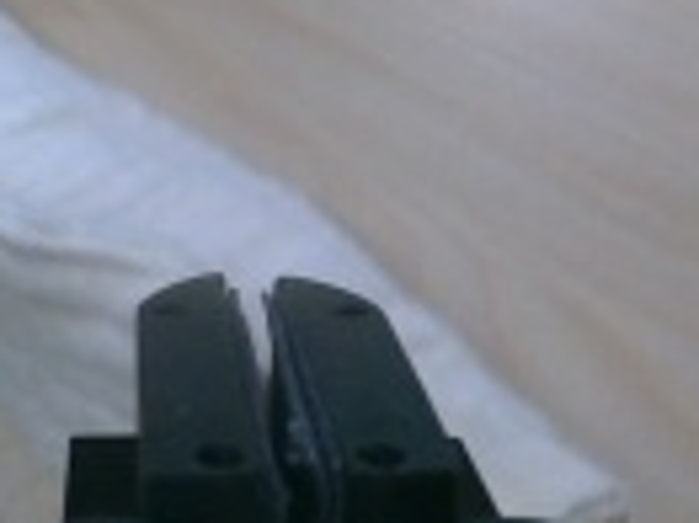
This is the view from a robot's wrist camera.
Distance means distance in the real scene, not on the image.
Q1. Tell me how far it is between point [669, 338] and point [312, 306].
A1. 5 inches

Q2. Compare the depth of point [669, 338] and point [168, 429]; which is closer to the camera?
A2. Point [168, 429]

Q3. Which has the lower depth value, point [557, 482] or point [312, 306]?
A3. Point [312, 306]

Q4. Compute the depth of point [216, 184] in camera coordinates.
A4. 10 inches

